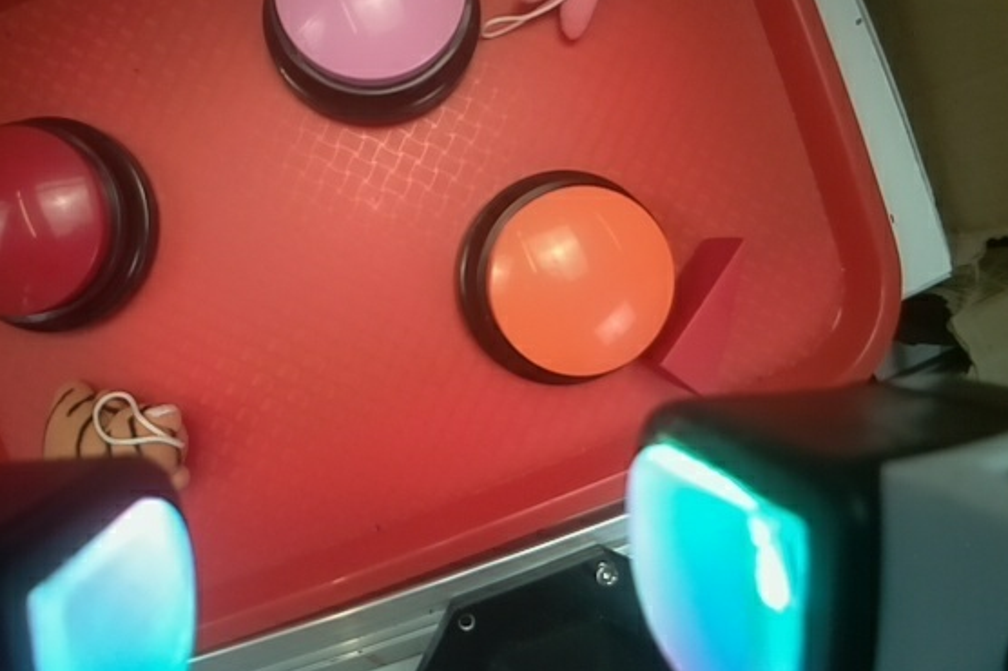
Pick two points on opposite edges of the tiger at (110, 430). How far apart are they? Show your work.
Real size ≈ 5.6 cm
Edge pixels: (49, 416), (187, 448)
Apparent size = √((187 - 49)² + (448 - 416)²) = 142 px
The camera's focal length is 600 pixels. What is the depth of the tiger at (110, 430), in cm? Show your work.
Depth = focal length × real size / apparent size = 600 × 5.6 / 142 = 23.7 cm
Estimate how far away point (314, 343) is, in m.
0.254
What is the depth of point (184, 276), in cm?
25.0
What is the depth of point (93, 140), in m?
0.232
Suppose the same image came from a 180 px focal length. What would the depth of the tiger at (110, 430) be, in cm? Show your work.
Depth = focal length × real size / apparent size = 180 × 5.6 / 142 = 7.1 cm
